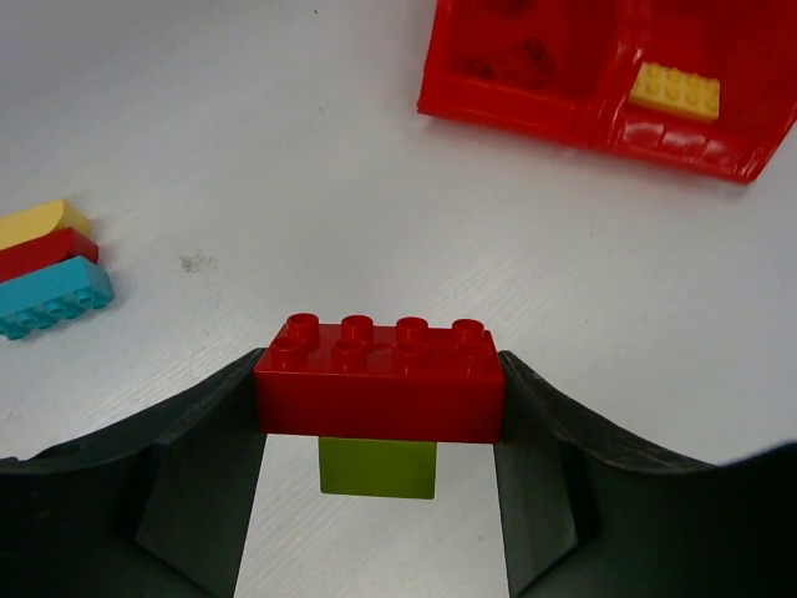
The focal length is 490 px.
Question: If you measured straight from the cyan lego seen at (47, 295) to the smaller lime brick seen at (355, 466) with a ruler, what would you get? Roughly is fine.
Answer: About 231 mm

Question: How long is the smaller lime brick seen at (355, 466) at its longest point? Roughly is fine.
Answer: About 31 mm

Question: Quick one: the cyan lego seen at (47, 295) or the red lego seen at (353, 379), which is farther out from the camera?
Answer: The cyan lego

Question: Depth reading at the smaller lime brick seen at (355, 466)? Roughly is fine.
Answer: About 129 mm

